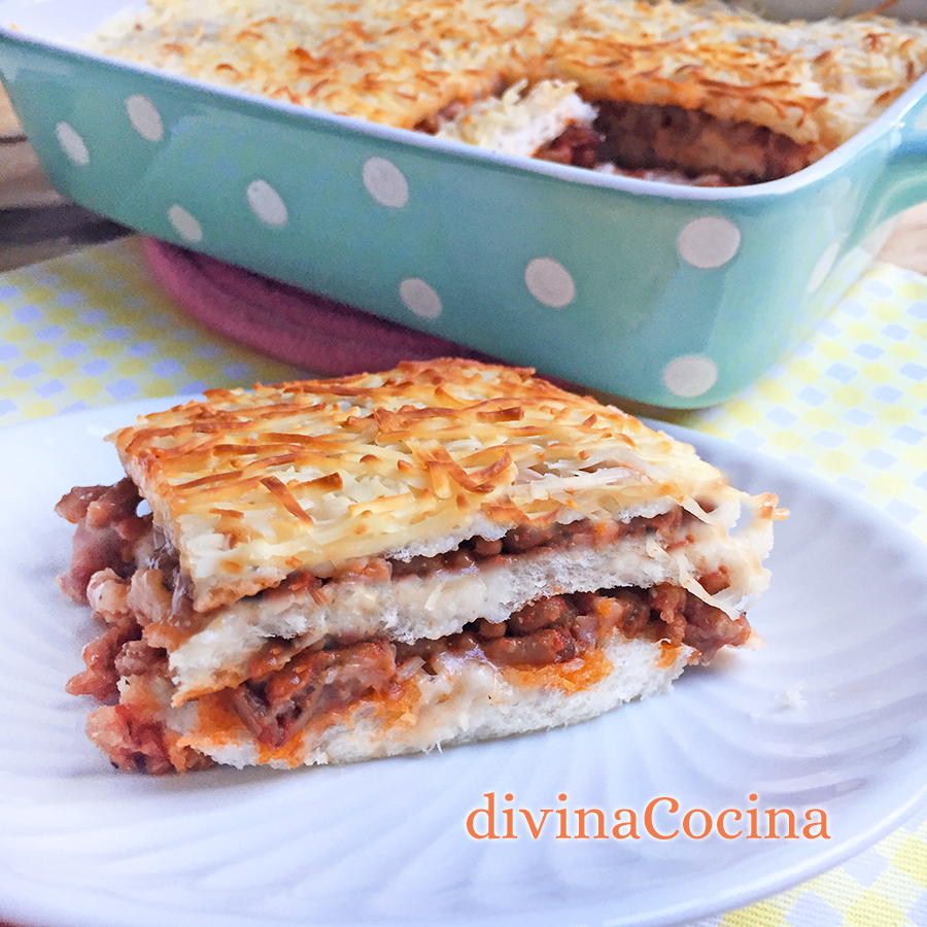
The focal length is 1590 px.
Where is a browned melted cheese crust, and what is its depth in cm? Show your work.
Pixel: (393, 469)
Endpoints: (141, 489), (769, 505)
Size in pixels = sqrt((769 - 141)**2 + (505 - 489)**2) = 628 px
Physical size ~ 9.3 cm
Depth = focal length * physical size / size in pixels = 1590 * 9.3 / 628 = 23.5 cm
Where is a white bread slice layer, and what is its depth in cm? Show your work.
Pixel: (475, 596)
Endpoints: (170, 654), (771, 539)
Size in pixels = sqrt((771 - 170)**2 + (654 - 539)**2) = 612 px
Physical size ~ 9.2 cm
Depth = focal length * physical size / size in pixels = 1590 * 9.2 / 612 = 23.9 cm
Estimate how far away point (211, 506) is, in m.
0.22
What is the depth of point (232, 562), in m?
0.21
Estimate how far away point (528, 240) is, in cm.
29.4
